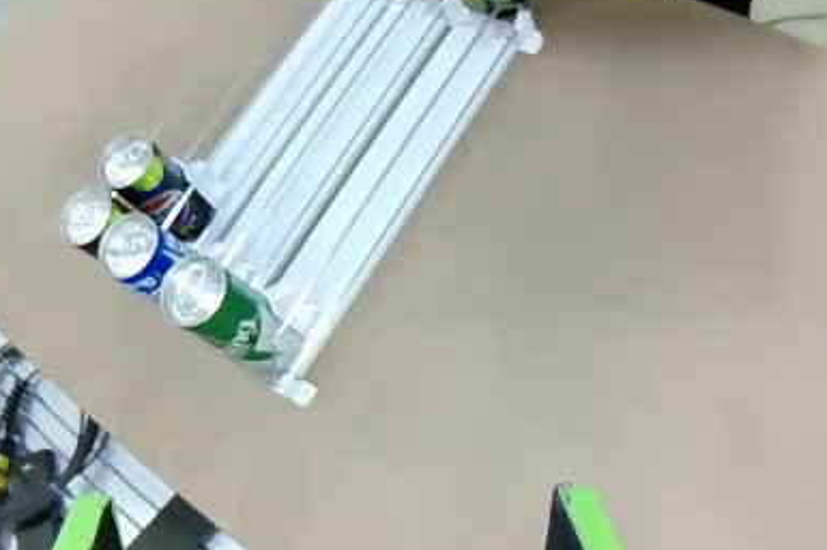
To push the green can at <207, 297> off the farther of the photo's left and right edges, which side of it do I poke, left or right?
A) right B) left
B
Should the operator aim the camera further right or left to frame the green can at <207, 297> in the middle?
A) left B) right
A
